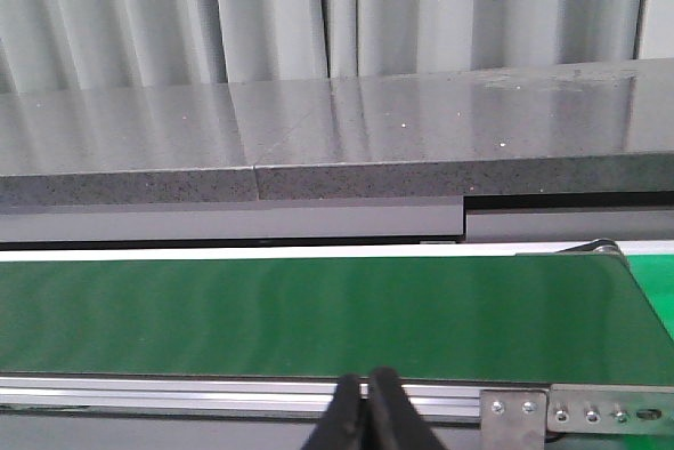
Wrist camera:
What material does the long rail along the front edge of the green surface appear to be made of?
The rail appears to be made of silvery metal.
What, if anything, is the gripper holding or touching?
Nothing visible.
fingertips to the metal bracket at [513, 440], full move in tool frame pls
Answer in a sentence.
The fingertips will meet the metal bracket at [513, 440] after a gripper-frame move of 7.5 cm to the right, 11.4 cm down and 13.6 cm forward.
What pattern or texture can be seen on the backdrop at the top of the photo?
The backdrop has vertical folds or ridges running along it.
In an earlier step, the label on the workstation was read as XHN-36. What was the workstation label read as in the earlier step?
The workstation label was read as XHN-36.
